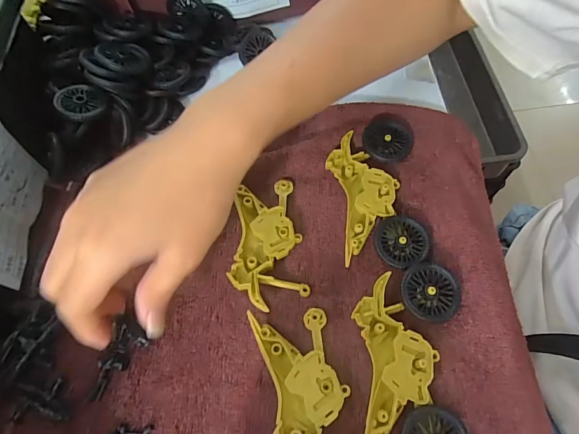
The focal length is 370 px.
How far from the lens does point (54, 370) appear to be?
0.815ft

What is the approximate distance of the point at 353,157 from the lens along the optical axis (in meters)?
0.28

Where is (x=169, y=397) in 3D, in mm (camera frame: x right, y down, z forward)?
(-73, 111, 233)

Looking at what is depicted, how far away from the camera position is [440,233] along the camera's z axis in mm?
258

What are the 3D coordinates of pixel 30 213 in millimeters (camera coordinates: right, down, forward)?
(-196, -3, 295)

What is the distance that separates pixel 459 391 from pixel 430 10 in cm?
24.7

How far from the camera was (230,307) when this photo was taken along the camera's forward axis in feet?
0.83

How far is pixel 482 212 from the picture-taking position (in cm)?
27.2

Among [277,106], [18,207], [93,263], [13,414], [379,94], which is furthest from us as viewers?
[379,94]

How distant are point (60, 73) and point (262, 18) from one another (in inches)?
7.39

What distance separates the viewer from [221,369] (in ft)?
0.77

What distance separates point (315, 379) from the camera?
220 mm

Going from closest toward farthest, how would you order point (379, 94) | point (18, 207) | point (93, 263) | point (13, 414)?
point (93, 263) < point (13, 414) < point (18, 207) < point (379, 94)

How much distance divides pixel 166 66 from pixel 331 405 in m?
0.30

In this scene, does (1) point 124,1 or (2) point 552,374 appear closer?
(2) point 552,374

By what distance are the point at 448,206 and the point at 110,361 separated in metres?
0.25

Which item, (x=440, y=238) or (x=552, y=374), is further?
(x=552, y=374)

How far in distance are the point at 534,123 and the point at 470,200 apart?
2.561 feet

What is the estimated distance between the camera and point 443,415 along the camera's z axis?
8.02 inches

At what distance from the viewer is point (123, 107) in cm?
30.9

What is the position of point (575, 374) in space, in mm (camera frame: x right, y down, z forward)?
(228, 125, 282)

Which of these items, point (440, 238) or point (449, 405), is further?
point (440, 238)

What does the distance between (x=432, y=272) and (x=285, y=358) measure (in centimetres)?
10.9
